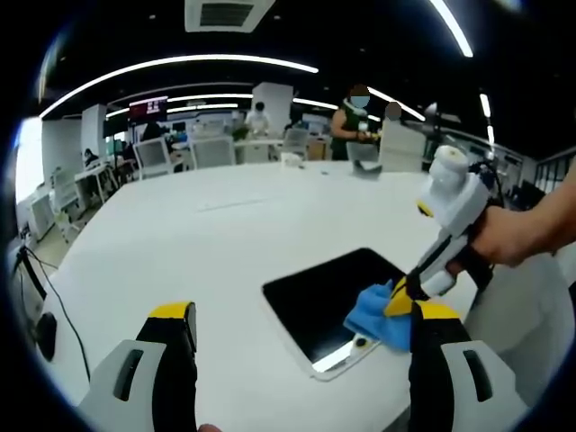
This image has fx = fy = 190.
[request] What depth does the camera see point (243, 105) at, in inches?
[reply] 188.9 in
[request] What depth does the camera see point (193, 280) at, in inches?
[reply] 10.1 in
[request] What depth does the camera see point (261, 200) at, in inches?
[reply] 22.7 in
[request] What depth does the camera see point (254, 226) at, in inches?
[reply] 16.7 in
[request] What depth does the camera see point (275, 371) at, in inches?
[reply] 6.0 in
